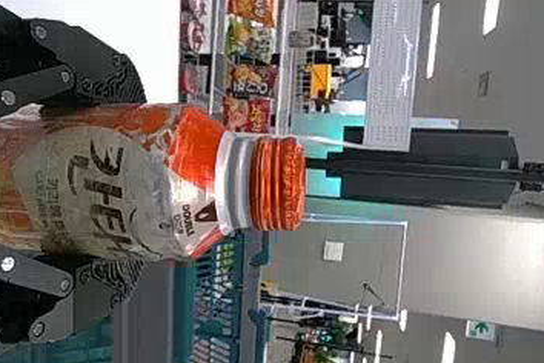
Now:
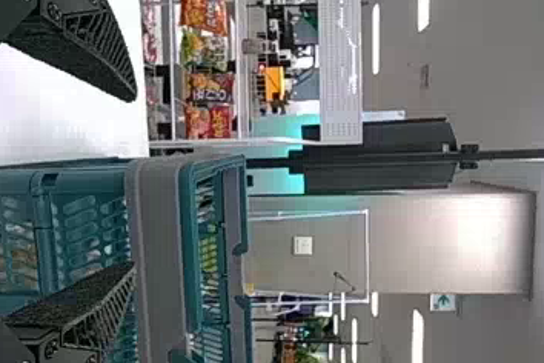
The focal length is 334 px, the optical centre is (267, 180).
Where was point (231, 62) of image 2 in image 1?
[275, 55]
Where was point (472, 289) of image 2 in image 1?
[519, 323]
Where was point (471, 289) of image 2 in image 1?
[517, 323]
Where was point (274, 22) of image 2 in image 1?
[326, 18]
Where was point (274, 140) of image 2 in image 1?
[313, 139]
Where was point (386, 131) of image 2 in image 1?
[438, 140]
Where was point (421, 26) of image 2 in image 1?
[487, 29]
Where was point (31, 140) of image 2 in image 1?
hidden
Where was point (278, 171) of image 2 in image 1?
[315, 172]
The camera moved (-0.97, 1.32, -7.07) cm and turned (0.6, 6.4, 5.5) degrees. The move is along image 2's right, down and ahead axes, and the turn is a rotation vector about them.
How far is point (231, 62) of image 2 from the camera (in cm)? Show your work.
Match in image 1: (275, 55)
Lens distortion: small
Corrected for the turn = (275, 55) rotated by (-0.6, -6.4, -5.5) degrees = (226, 60)
Shift in x = 226 - 231 = -5 px, too small to triangulate
Depth by eye ~ 158.8 cm
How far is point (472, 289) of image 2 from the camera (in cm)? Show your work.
Match in image 1: (519, 323)
Lens distortion: small
Corrected for the turn = (519, 323) rotated by (-0.6, -6.4, -5.5) degrees = (477, 295)
Shift in y = 295 - 289 = 6 px, too small to triangulate
Depth by eye ~ 227.7 cm
